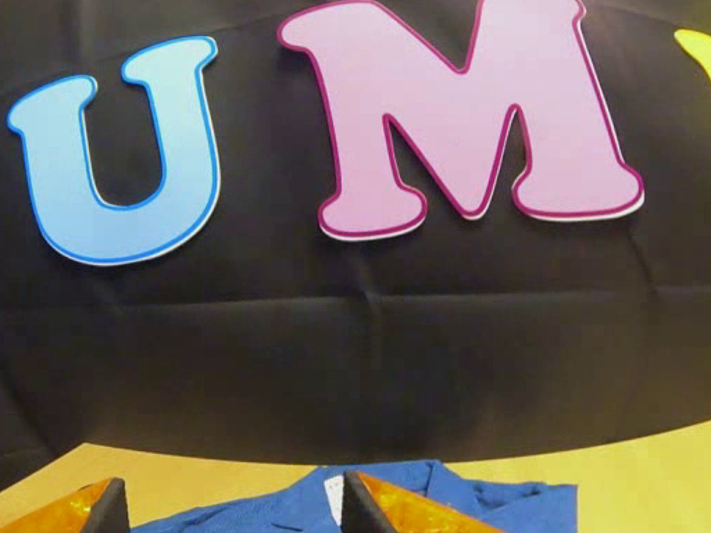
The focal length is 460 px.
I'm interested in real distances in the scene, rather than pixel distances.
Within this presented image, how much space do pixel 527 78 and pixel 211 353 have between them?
0.52 meters

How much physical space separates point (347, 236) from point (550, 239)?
0.22 m

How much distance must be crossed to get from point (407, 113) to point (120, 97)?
0.35 m

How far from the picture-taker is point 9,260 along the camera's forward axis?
50.8 cm

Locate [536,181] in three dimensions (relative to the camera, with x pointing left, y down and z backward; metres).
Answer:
(-0.194, -0.101, -0.435)

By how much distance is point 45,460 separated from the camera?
588mm

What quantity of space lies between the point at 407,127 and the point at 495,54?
0.15 metres

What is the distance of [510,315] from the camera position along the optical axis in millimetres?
467

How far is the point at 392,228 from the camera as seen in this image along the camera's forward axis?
46.9cm

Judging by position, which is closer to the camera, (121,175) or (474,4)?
(474,4)

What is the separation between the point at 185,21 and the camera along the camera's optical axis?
45.7 centimetres

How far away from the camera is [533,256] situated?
17.76 inches

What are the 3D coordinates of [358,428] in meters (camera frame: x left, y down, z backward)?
(-0.013, 0.221, -0.514)

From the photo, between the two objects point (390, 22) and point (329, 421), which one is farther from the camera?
point (329, 421)

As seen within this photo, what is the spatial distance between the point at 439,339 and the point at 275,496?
277 mm

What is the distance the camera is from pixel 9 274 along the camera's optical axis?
0.51m

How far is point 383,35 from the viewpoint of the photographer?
44.0 cm

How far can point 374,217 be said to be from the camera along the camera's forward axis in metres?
0.47

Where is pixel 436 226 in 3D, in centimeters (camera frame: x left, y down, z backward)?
(-8.6, -4.7, -46.3)

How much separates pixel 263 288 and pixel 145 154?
0.23 m
